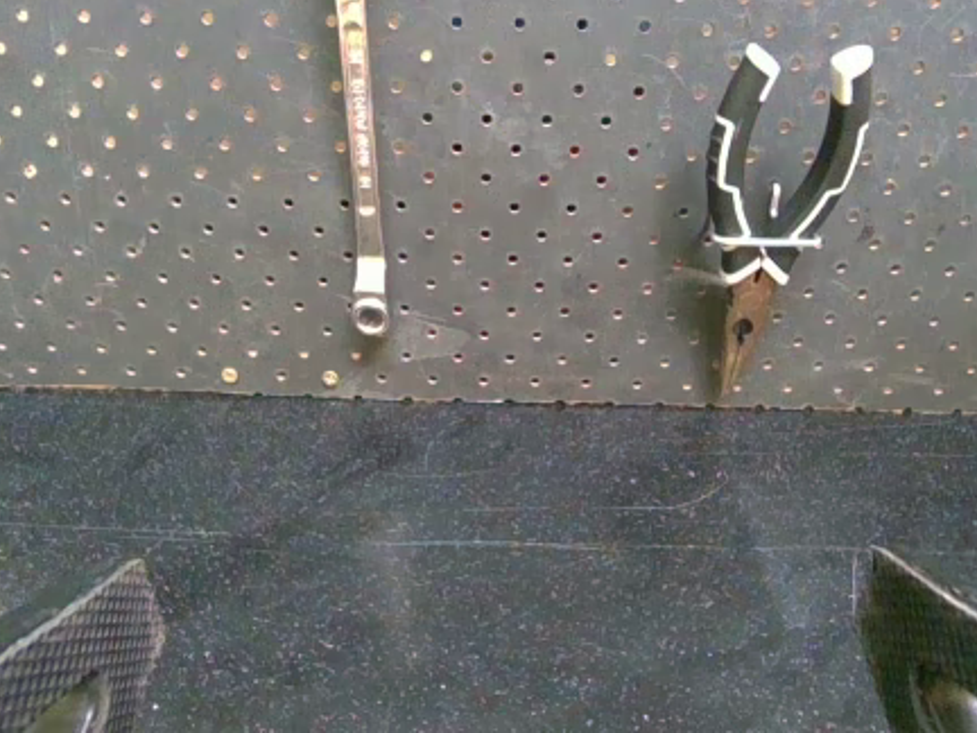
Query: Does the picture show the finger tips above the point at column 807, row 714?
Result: yes
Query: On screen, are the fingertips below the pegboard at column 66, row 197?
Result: yes
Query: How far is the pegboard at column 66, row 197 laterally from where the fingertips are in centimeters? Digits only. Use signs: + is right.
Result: -21
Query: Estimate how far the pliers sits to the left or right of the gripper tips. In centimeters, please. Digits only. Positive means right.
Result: +10
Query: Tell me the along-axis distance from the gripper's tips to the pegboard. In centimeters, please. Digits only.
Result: 25
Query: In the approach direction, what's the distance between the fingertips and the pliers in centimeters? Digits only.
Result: 23
